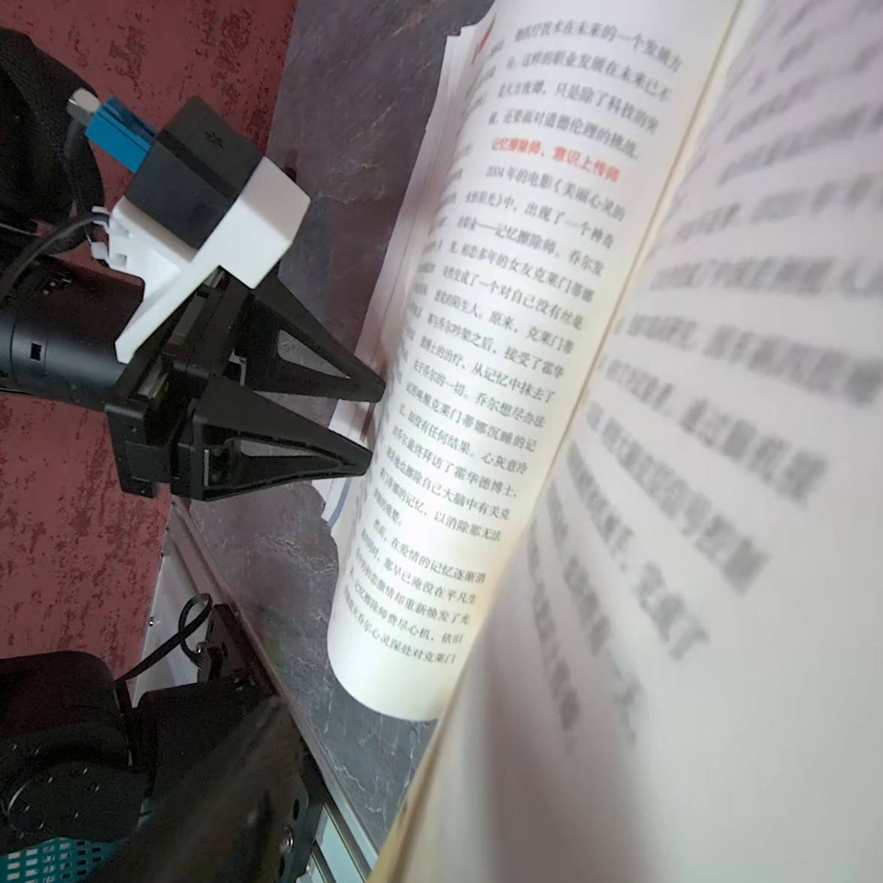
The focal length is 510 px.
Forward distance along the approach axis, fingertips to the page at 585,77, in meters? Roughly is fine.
0.12
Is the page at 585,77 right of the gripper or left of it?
right
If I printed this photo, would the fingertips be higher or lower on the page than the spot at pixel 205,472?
lower
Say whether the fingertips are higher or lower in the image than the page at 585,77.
lower
